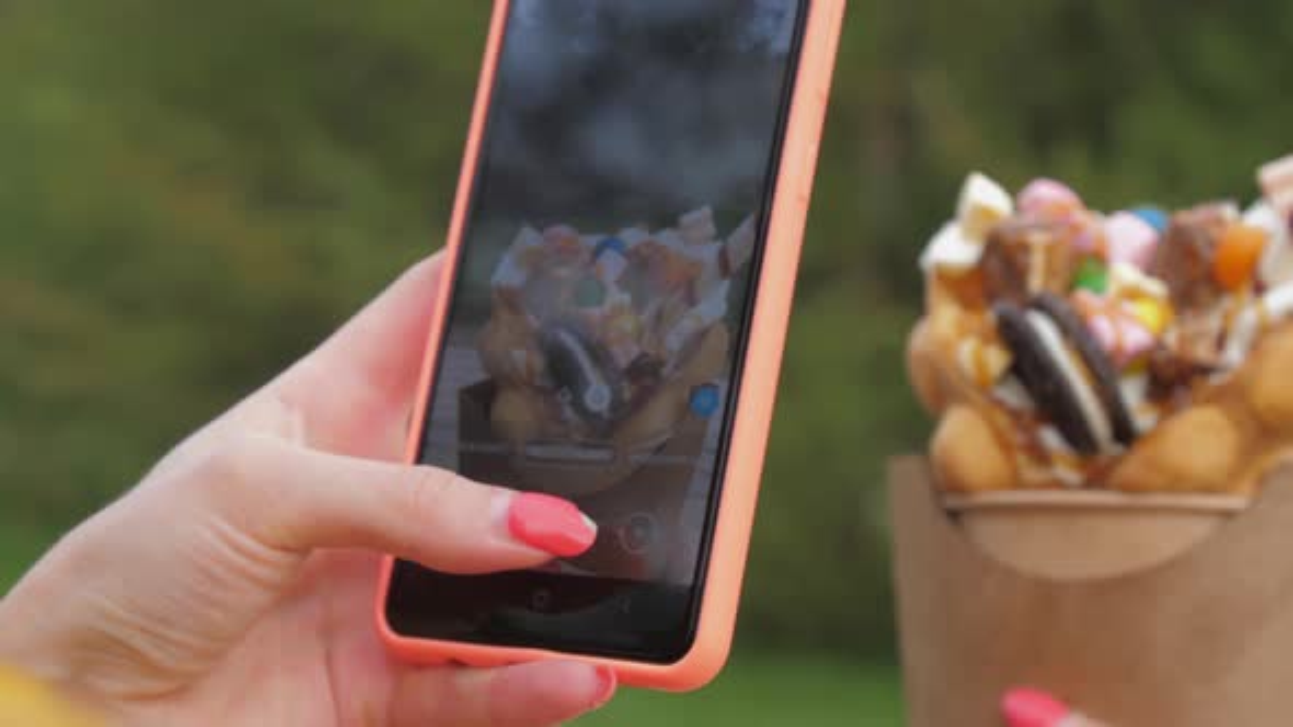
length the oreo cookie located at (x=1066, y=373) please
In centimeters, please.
4.3
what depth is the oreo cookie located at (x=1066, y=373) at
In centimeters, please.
58.1
